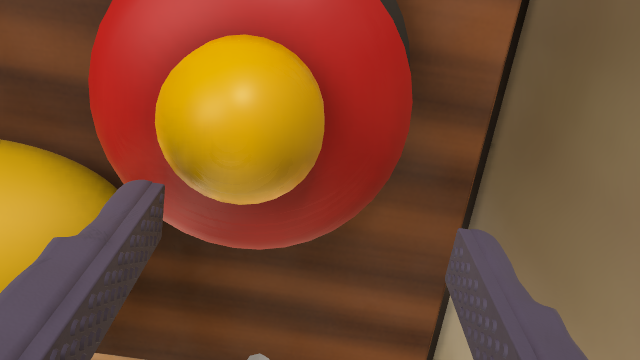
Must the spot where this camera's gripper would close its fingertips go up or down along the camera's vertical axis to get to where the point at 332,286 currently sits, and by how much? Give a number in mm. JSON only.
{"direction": "down", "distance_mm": 39}

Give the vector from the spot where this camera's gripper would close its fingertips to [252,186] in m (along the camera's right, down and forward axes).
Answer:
(-0.014, -0.013, -0.019)

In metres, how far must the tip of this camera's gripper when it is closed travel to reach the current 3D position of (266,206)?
0.018

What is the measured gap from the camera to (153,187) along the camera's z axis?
0.159 metres

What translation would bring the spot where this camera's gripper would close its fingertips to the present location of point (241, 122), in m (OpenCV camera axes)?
(-0.015, -0.028, -0.028)

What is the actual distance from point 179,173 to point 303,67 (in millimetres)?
43

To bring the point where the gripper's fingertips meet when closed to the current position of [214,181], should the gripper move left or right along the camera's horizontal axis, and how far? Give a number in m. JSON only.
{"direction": "left", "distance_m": 0.023}

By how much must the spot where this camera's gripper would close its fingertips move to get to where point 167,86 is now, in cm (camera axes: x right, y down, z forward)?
(-3.5, -3.8, -1.7)

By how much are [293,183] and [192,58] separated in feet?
0.134

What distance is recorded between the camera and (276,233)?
0.184 meters

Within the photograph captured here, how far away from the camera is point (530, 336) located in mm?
119

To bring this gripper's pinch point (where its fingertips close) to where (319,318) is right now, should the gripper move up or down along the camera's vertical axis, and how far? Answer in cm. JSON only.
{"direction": "down", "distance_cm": 5.6}

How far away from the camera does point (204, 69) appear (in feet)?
0.475

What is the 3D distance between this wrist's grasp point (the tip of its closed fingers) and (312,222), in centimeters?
1.5

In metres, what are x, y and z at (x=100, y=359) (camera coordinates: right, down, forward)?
(-0.461, 0.377, 1.263)

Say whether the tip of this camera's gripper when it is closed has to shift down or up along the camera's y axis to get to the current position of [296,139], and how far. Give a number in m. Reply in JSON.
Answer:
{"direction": "up", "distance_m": 0.025}

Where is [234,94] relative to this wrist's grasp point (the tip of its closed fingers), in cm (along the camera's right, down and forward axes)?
(-1.7, -3.5, -2.8)

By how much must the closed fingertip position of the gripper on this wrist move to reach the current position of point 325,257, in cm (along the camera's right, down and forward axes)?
(0.6, 2.3, 12.8)

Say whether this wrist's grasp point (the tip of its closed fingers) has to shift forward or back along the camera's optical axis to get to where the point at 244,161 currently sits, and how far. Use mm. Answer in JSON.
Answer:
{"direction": "back", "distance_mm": 25}

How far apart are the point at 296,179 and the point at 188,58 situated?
0.135 feet
